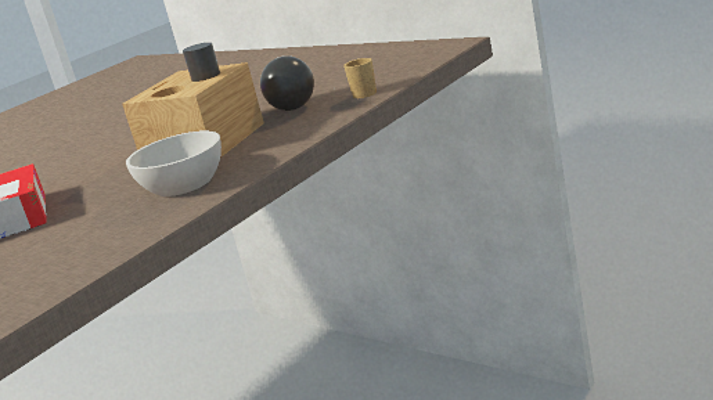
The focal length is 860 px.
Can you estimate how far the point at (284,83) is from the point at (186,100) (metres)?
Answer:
About 0.145 m
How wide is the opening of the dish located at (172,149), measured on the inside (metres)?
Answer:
About 0.093 m
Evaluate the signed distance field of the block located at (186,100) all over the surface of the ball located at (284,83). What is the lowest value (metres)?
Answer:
About 0.017 m
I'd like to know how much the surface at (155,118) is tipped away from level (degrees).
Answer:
About 90°
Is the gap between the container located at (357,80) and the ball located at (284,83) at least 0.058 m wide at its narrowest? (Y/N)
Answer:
N
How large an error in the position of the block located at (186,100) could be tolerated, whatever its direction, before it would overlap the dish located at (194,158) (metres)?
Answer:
About 0.007 m
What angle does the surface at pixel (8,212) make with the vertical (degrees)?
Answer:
About 0°
